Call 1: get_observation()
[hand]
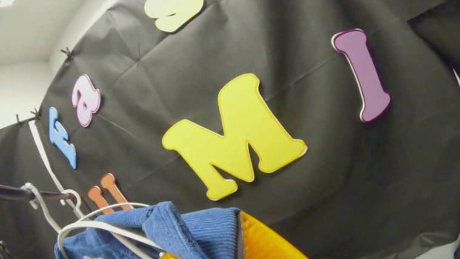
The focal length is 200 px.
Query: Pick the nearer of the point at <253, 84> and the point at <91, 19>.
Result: the point at <253, 84>
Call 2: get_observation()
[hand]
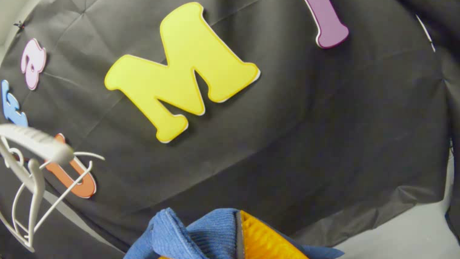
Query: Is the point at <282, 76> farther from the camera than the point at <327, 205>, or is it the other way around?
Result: the point at <327, 205>
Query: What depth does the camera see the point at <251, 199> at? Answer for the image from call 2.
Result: 61.9cm
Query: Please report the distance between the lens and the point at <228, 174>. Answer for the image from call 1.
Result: 53.2cm
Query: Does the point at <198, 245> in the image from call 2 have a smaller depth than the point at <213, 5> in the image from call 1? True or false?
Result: true
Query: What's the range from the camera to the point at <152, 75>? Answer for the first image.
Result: 55.6cm
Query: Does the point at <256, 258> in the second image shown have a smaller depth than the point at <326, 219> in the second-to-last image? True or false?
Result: true
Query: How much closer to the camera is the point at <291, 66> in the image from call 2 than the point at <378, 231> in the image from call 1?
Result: 8.0cm
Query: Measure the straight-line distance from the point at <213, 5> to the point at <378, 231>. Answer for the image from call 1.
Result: 113.3cm
